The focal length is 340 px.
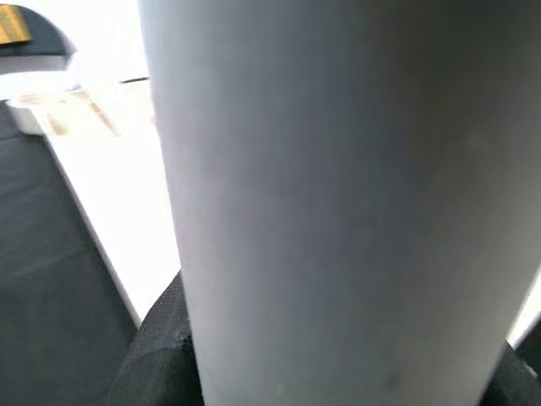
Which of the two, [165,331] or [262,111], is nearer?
[262,111]

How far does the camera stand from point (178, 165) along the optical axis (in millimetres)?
53

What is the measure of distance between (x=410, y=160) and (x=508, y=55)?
0.015 m

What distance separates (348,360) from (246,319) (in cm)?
1.7

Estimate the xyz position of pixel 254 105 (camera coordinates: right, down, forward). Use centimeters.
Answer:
(-0.2, -1.1, 4.2)

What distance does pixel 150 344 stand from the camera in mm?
63

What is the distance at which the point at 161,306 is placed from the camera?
6.8cm

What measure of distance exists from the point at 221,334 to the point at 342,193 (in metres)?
0.034

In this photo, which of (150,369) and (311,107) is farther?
(150,369)

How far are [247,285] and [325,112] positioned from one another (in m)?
0.028

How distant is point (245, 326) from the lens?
5.5 centimetres

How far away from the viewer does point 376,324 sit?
51 millimetres

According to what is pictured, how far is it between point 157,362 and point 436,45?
0.064 meters

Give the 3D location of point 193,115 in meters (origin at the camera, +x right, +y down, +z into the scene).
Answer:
(-0.010, -0.011, 0.046)

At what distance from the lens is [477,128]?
40 mm

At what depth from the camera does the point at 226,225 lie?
50 millimetres

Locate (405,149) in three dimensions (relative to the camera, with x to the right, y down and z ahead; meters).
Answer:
(0.016, -0.006, 0.040)

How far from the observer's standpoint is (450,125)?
4.0 centimetres

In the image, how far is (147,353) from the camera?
0.203ft
